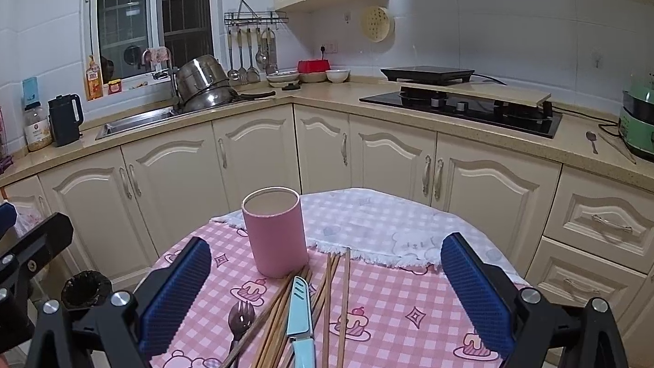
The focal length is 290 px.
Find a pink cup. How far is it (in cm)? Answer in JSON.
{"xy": [266, 221], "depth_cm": 34.8}
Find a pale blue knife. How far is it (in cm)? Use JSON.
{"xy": [300, 330], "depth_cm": 28.2}
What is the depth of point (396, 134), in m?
0.980
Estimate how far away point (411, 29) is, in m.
1.409
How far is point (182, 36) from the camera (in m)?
1.566
